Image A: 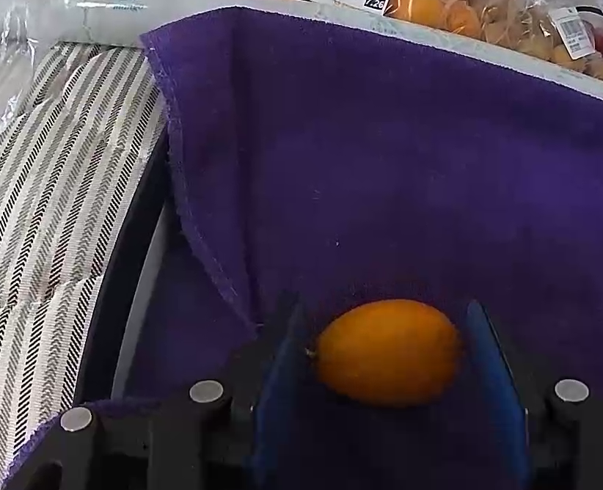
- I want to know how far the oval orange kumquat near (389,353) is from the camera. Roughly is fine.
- about 5 inches
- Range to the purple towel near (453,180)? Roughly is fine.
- about 7 inches
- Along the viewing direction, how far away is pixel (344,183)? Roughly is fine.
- about 7 inches
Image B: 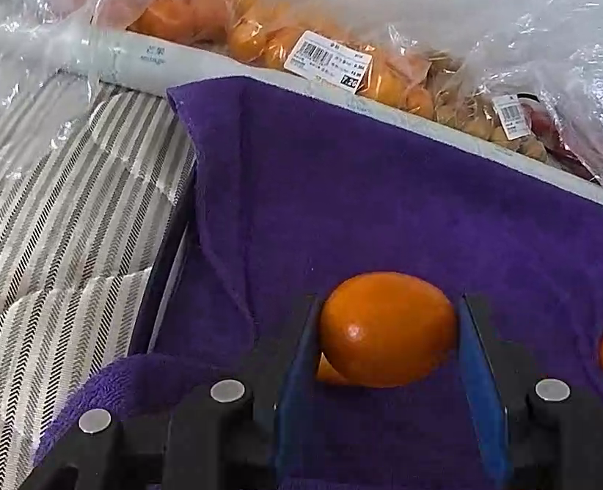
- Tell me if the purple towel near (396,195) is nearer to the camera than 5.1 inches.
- no
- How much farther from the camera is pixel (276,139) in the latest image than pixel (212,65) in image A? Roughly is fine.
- 3 inches
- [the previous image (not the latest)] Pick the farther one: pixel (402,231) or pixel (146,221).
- pixel (402,231)
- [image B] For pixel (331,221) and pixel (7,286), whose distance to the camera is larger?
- pixel (331,221)
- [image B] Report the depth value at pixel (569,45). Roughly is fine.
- about 13 inches
